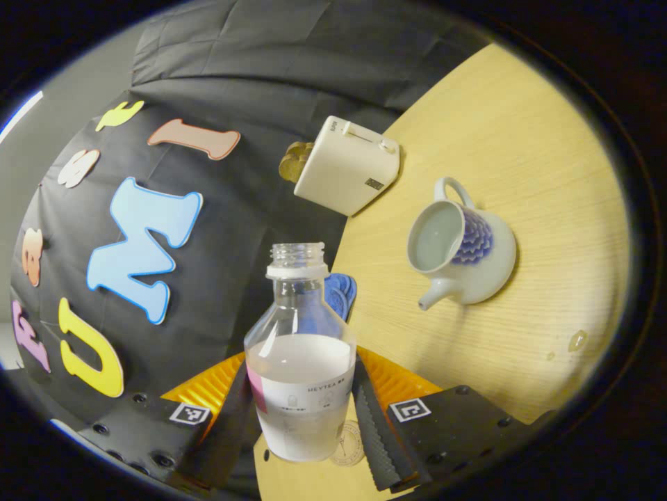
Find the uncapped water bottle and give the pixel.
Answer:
[300,379]

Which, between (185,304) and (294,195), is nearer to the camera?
(185,304)

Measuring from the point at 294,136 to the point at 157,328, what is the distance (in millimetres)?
747

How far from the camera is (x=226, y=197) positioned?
0.508 metres

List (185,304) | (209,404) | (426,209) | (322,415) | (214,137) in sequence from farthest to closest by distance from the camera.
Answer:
(214,137), (185,304), (426,209), (322,415), (209,404)

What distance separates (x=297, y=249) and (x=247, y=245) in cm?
44.2

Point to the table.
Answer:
(545, 175)

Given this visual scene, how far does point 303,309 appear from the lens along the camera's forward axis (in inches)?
4.17

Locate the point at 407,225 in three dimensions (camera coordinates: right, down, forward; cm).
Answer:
(10.6, -4.0, 30.0)

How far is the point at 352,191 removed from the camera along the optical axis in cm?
43.5

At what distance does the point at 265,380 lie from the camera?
0.087m

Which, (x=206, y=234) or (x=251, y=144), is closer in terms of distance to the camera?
(x=206, y=234)

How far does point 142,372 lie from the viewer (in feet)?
1.089

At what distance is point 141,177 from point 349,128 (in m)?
0.580

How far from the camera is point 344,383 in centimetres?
9.7

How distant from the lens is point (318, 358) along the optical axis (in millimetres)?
94

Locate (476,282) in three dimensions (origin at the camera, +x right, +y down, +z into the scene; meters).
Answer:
(0.092, 0.021, 0.119)

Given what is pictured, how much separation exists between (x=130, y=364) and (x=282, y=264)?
639mm

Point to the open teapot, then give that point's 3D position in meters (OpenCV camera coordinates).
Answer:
[461,250], at (0.072, 0.000, 0.109)

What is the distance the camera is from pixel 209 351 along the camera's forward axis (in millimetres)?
423
